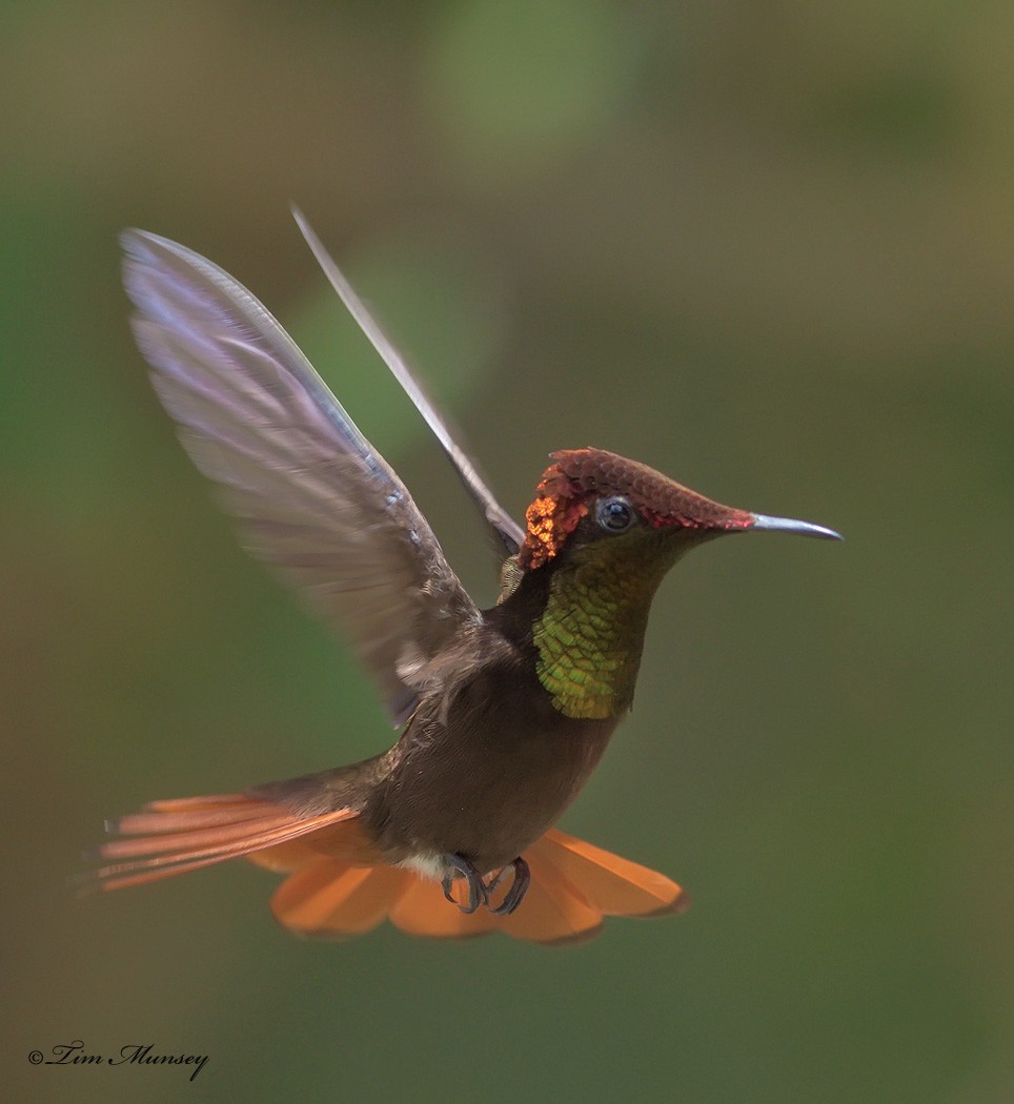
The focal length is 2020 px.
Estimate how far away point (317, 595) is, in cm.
20.6
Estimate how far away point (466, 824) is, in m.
0.208
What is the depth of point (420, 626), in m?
0.211
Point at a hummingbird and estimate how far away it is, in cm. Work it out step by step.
Pixel: (411, 641)
Edges: (162, 239), (549, 940)
Size in pixels = √((549 - 162)² + (940 - 239)²) = 801 px
Physical size ≈ 8.0 cm
Depth = focal length × physical size / size in pixels = 2020 × 8.0 / 801 = 20.2 cm
